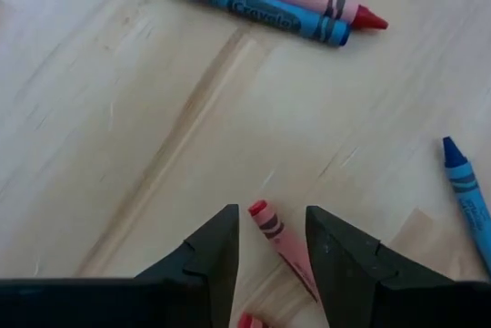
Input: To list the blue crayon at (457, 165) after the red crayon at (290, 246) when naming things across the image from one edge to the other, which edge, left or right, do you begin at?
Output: left
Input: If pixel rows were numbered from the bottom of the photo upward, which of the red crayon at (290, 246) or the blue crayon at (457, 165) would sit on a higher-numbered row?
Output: the blue crayon
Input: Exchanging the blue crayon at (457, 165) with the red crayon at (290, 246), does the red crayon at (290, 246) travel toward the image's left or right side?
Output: right
